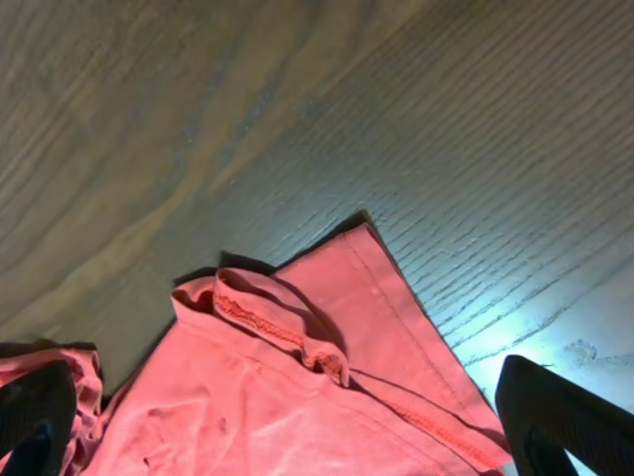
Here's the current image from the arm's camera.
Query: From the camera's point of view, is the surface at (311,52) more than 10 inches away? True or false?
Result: false
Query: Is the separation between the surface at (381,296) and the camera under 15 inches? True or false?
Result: true
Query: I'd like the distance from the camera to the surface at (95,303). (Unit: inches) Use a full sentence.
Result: From where the picture was taken, the surface at (95,303) is about 10.1 inches away.
